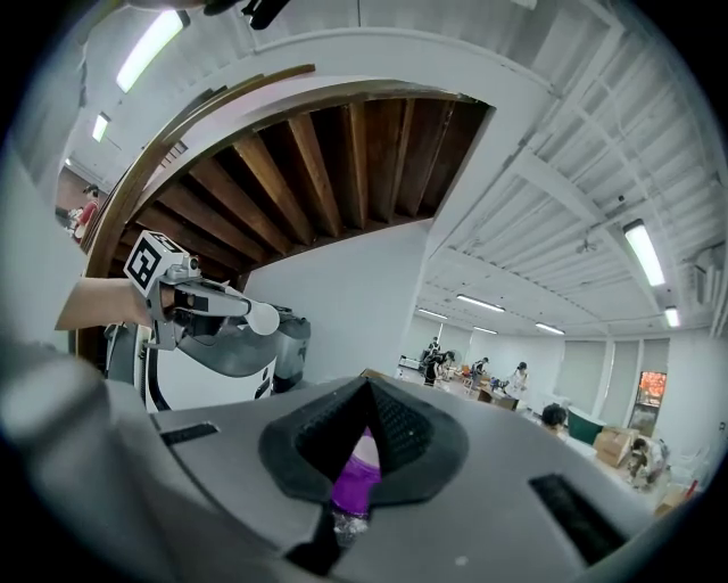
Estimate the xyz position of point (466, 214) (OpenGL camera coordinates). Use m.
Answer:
(0.871, 0.680, -1.326)

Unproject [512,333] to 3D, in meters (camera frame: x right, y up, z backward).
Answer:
(4.411, -1.281, -4.279)

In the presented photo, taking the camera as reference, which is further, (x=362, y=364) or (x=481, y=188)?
(x=362, y=364)

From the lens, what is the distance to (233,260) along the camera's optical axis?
4.889ft

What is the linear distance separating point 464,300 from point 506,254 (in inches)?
59.39

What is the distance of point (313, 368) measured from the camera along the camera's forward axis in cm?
160.0

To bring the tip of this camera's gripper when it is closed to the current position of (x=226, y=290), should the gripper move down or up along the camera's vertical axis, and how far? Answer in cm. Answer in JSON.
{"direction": "up", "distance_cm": 5.4}

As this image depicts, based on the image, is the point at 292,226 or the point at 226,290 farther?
the point at 292,226

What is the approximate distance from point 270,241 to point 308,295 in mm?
623

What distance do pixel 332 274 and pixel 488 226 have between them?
180.0 cm

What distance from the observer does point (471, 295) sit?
3.852 meters

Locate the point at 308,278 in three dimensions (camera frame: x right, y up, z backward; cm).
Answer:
(-60.0, 12.9, -166.6)

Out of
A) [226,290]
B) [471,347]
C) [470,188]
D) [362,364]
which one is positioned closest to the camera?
[226,290]

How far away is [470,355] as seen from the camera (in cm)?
511.9

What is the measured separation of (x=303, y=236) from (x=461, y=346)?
5678 mm

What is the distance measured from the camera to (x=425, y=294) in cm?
444.8

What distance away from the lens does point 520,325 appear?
13.053ft

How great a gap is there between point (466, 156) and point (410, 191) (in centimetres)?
54.6

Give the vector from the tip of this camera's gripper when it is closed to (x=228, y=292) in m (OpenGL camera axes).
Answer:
(-0.213, 0.052, -0.118)

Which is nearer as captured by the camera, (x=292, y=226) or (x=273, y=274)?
(x=292, y=226)

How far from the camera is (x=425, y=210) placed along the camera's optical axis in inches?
66.90

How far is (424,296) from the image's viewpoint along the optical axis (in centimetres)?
453.9

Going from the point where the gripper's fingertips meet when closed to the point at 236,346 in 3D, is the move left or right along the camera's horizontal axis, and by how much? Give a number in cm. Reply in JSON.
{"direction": "left", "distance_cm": 40.1}

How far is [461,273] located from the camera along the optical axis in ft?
9.836

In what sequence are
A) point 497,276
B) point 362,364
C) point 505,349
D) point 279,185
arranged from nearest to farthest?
1. point 279,185
2. point 362,364
3. point 497,276
4. point 505,349

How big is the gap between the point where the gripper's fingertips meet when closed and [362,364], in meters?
1.674

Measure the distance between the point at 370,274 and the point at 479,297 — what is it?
11.245 ft
